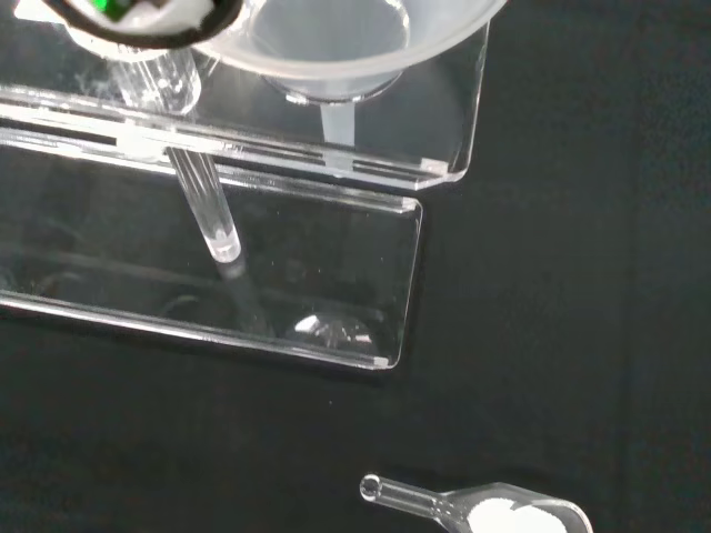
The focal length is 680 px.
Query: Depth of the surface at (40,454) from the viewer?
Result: 12.6 in
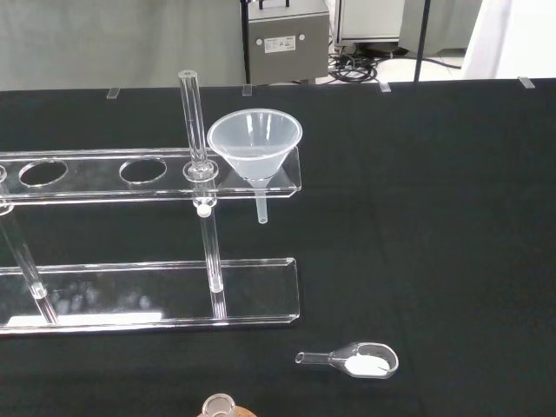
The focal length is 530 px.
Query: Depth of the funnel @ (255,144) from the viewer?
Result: 21.2 in
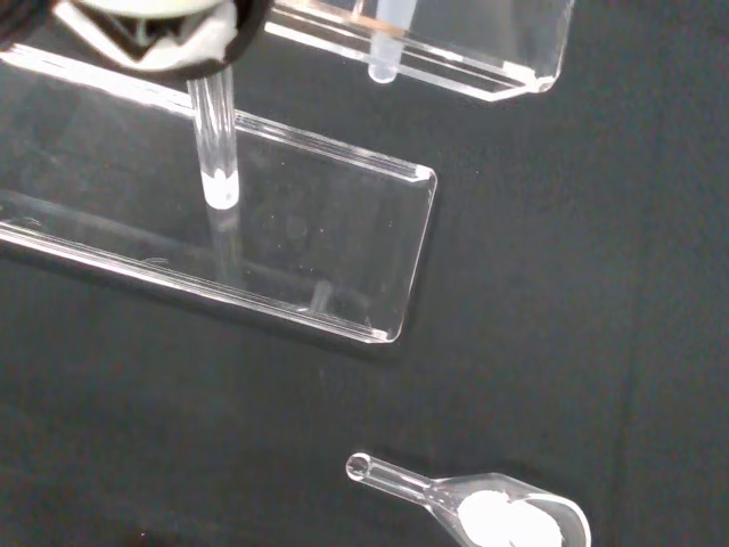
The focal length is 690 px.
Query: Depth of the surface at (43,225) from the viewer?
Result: 12.6 in
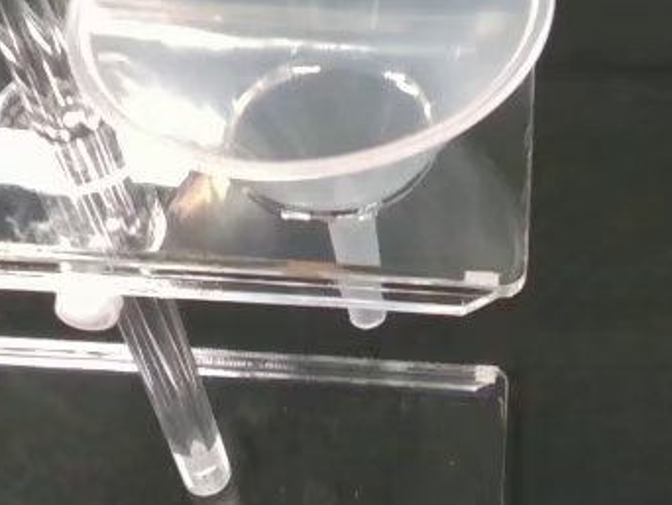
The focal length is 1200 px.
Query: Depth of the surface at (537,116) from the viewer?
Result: 19.7 in
